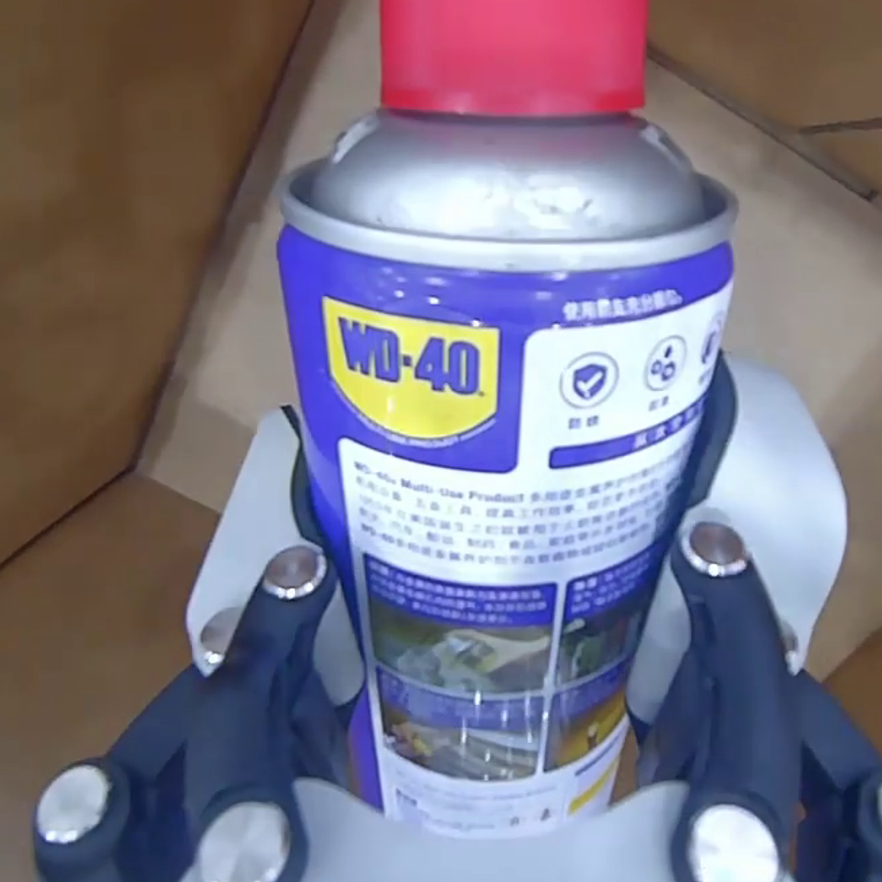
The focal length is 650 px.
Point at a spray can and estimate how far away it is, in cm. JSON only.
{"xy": [505, 263], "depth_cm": 6.7}
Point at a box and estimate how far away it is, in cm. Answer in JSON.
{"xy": [18, 10], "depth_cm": 9.8}
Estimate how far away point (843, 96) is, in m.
0.125
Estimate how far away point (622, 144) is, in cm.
7.5
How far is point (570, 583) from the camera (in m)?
0.088
